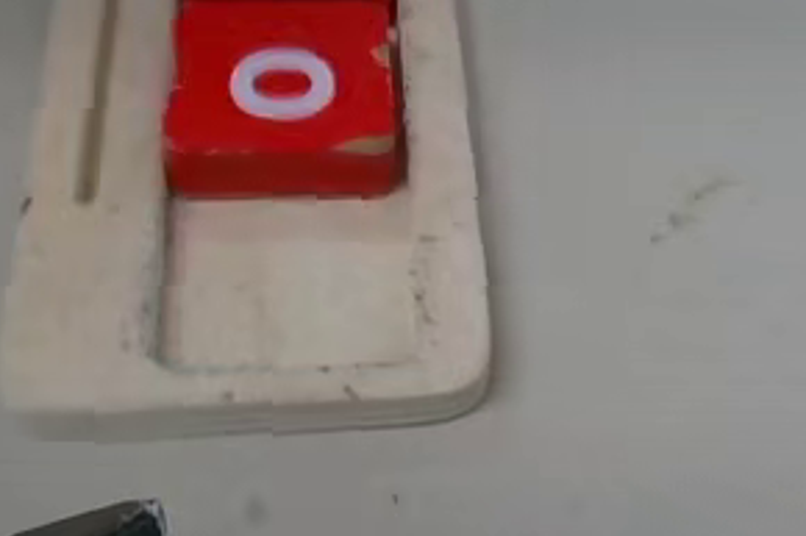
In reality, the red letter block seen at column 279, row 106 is 3 centimeters wide.
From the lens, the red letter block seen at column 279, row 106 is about 15 centimeters away.
